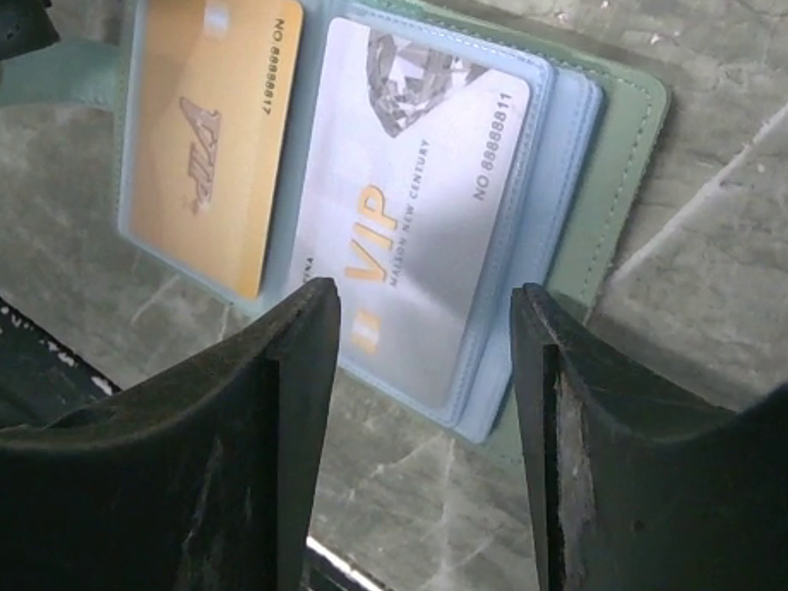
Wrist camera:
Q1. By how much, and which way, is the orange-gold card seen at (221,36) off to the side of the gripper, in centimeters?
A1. 5.8 centimeters left

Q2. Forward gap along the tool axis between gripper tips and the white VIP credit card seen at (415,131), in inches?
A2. 1.2 inches

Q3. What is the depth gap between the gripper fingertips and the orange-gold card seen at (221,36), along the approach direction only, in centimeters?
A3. 6.8 centimeters

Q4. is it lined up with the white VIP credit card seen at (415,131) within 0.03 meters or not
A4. Yep

